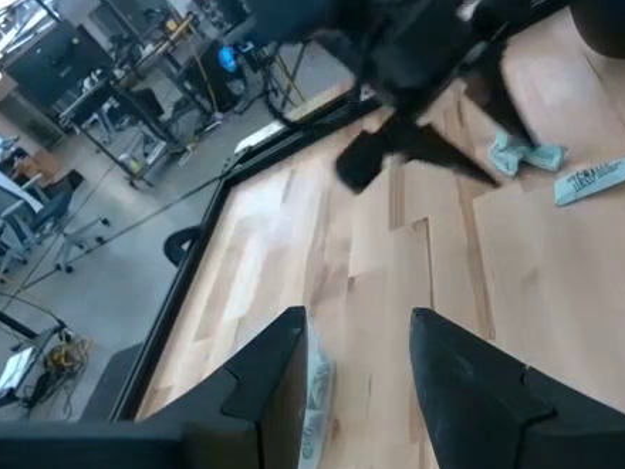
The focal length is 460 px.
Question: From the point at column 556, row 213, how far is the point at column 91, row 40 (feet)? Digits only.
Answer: 14.4

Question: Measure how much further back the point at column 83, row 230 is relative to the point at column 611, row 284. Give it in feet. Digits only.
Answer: 14.7

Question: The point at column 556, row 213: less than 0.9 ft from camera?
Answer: no

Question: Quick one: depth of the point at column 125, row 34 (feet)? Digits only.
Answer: 13.3

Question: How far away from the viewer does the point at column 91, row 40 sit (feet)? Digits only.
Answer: 12.7

